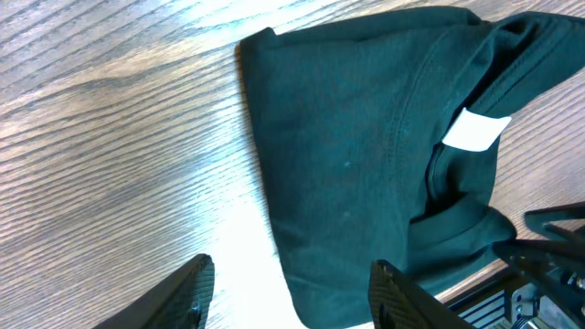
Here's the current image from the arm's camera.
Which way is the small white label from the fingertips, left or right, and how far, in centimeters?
14.5 right

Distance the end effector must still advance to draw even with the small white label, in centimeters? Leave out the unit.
15.2

